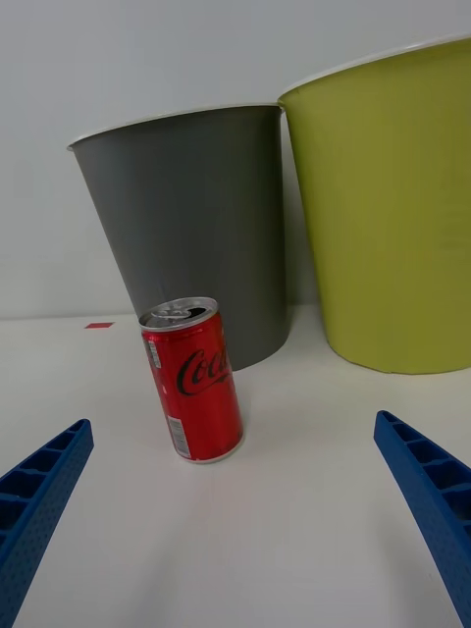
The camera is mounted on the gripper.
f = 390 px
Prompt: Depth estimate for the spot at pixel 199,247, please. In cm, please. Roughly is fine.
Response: 32 cm

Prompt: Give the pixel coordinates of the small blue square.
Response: I can't find the small blue square in this picture.

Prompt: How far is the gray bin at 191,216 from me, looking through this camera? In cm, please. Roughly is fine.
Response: 31 cm

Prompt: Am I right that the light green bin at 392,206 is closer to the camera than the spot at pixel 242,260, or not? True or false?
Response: true

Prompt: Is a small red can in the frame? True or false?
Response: true

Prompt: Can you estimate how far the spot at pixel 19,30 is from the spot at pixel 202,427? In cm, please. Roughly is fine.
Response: 54 cm

